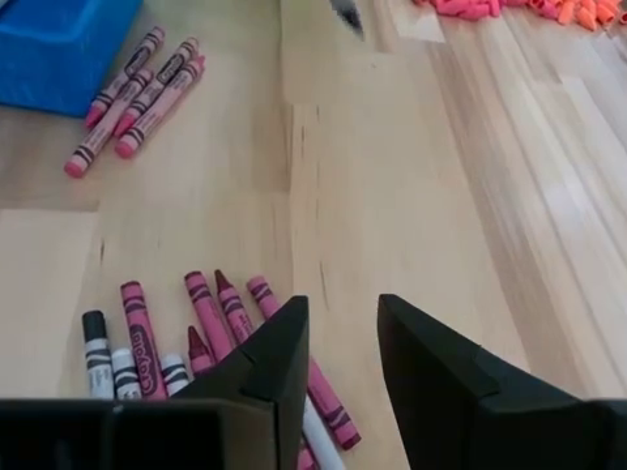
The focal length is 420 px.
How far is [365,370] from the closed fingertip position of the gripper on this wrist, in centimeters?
8.5

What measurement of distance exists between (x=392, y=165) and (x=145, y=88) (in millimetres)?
149

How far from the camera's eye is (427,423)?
0.074 meters

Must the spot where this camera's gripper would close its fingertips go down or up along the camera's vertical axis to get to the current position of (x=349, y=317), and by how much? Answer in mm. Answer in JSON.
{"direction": "down", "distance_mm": 19}

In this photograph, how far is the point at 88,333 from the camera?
0.162 meters

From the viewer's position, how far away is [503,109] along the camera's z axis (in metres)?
0.308

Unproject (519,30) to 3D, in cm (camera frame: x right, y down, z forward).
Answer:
(18.3, -18.2, 37.6)

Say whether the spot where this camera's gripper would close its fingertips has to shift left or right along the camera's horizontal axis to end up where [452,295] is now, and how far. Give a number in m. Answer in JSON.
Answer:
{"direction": "right", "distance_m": 0.061}

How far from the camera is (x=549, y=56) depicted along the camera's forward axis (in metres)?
0.363

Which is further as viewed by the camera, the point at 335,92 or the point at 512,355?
the point at 335,92

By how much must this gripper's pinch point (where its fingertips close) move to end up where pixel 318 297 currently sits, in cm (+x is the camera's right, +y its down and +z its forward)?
(-0.7, 1.0, 8.8)

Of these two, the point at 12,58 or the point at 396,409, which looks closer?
the point at 396,409

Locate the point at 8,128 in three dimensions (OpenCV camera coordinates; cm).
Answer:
(-15.5, -5.4, 21.2)

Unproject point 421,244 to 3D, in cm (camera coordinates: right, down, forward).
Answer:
(5.7, 0.5, 22.7)

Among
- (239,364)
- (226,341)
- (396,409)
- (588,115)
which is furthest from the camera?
(588,115)

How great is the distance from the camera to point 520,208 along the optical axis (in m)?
0.257

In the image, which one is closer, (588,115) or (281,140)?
(281,140)

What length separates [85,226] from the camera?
192 mm

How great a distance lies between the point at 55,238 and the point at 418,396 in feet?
0.574

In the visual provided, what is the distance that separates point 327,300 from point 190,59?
17.5 cm

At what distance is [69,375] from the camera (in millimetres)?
158

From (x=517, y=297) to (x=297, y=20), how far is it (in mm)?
245

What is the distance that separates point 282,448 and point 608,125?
0.365 meters

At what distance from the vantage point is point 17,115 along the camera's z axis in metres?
0.217

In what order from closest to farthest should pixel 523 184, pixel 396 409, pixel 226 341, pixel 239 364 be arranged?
pixel 239 364, pixel 396 409, pixel 226 341, pixel 523 184

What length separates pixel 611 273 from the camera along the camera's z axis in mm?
244

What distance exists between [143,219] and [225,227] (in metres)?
0.039
